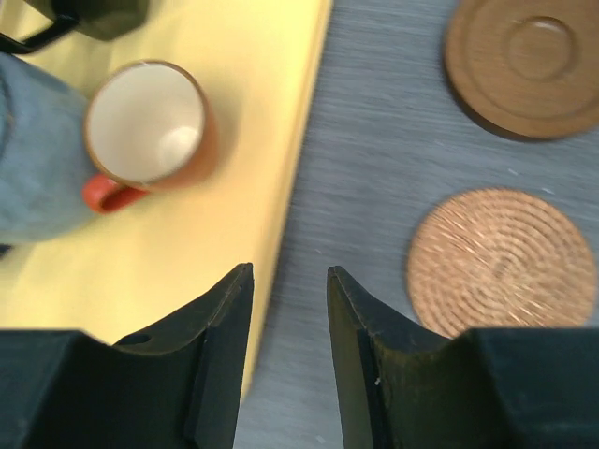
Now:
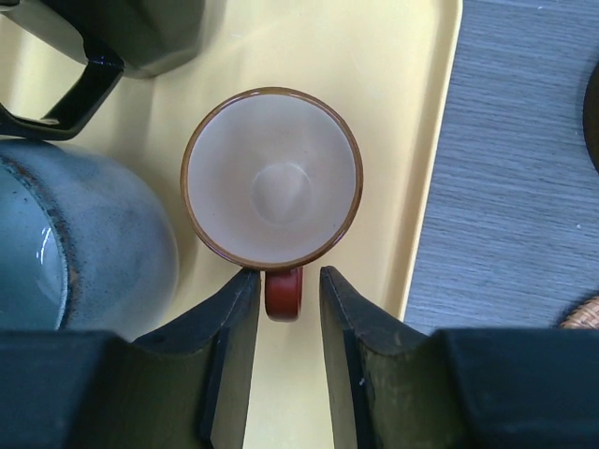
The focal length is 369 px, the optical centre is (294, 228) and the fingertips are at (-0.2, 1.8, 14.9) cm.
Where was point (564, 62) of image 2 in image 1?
[425, 18]
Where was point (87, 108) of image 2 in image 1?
[44, 40]
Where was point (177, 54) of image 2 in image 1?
[123, 16]
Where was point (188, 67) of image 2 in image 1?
[138, 33]
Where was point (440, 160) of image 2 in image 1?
[326, 94]
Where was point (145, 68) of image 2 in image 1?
[97, 24]
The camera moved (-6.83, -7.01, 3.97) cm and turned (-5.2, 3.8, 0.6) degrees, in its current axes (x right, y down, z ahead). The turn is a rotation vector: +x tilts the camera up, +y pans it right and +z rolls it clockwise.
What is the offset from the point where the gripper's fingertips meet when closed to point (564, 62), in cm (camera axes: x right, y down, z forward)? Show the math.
Same point in image 1: (425, 18)
Lens distortion: small
With the camera's turn undone = (425, 18) rotated by (5.2, -3.8, -0.6) degrees = (402, -25)
Disparity in x = 402 - 564 = -162 px
Pixels from centre = 402 - 294 = 108 px
Depth = (focal length · move right - pixels from centre · move ahead) / disparity = (369 · (-6.83) - 108 · 3.97) / (-162) = (-2520.27 - 428.76) / (-162) = -2949.03 / (-162) = 18.2 cm
Right of the camera ≈ 13.5 cm
Down from the camera ≈ -8.3 cm
Offset = (right, down, depth) - fingertips = (13.5, -8.3, 18.2) - (-0.2, 1.8, 14.9) = (13.7, -10.1, 3.3) cm
Between the fingers? no
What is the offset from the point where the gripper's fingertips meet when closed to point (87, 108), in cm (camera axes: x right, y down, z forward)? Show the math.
Same point in image 1: (44, 40)
Lens distortion: small
With the camera's turn undone = (44, 40) rotated by (5.2, -3.8, -0.6) degrees = (-11, -13)
Disparity in y = -13 - 108 = -121 px
Pixels from centre = -13 - 228 = -241 px
Depth = (focal length · move down - pixels from centre · move ahead) / disparity = (369 · (-7.01) - (-241) · 3.97) / (-121) = (-2586.69 - (-956.77)) / (-121) = -1629.92 / (-121) = 13.5 cm
Right of the camera ≈ -7.7 cm
Down from the camera ≈ -4.5 cm
Offset = (right, down, depth) - fingertips = (-7.7, -4.5, 13.5) - (-0.2, 1.8, 14.9) = (-7.5, -6.3, -1.4) cm
Between the fingers? no
